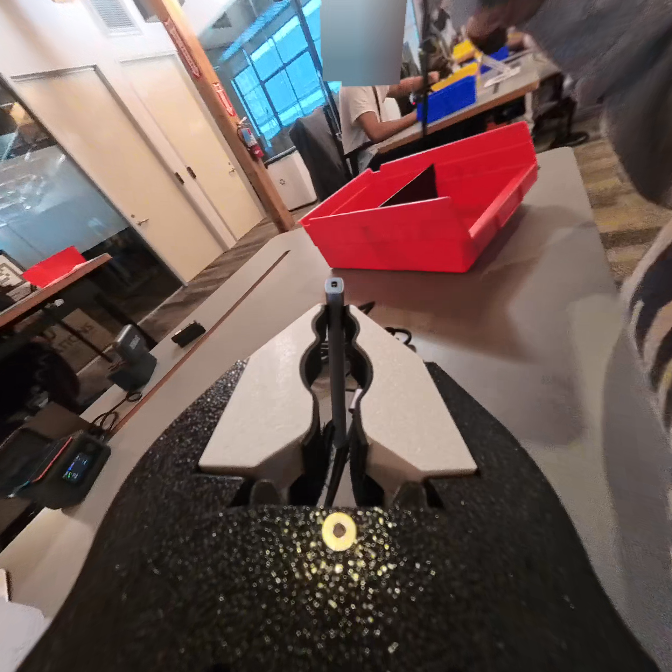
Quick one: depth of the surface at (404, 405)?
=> Estimated at 0.08 meters.
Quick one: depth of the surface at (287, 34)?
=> Estimated at 4.52 meters.
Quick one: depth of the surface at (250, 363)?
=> Estimated at 0.09 meters.
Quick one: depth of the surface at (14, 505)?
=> Estimated at 0.39 meters.
